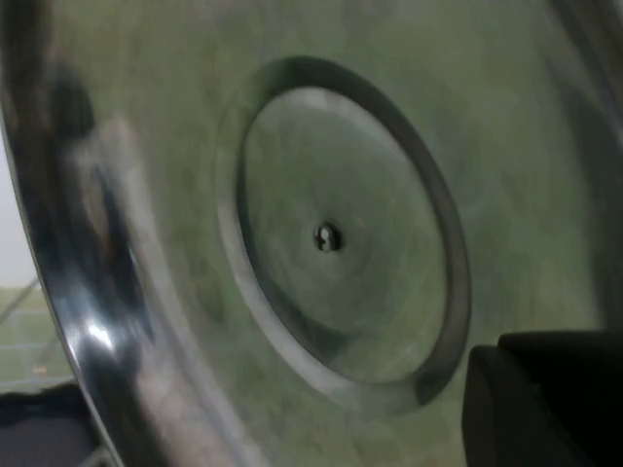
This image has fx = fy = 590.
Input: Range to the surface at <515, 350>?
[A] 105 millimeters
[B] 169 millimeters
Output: [A] 105 millimeters
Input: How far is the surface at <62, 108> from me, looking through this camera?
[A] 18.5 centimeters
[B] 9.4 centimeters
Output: [A] 18.5 centimeters
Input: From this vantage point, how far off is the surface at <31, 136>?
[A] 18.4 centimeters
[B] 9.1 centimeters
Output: [A] 18.4 centimeters
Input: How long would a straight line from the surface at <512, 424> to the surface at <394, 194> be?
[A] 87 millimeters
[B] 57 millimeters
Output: [A] 87 millimeters
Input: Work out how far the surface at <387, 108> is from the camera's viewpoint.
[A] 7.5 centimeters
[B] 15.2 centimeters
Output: [B] 15.2 centimeters
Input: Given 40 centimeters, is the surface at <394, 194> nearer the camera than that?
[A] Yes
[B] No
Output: [A] Yes
